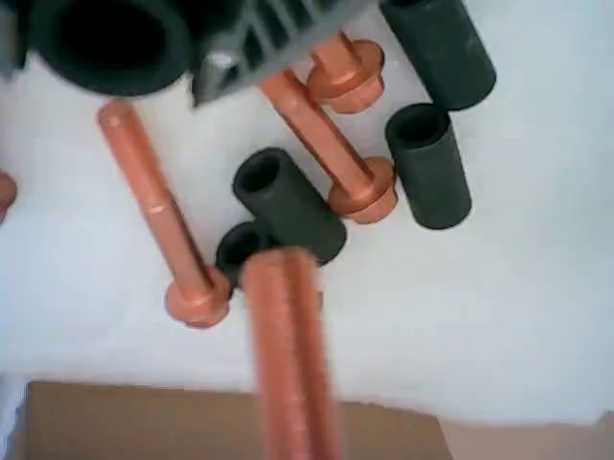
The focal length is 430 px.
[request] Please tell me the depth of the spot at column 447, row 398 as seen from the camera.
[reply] 177 mm.
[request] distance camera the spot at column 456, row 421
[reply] 177 mm.
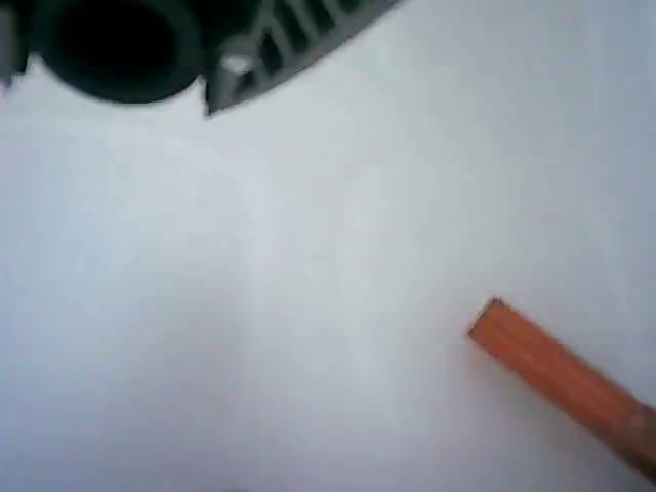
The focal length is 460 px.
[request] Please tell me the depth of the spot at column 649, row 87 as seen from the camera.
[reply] 160 mm.
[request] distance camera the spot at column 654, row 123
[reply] 165 mm.
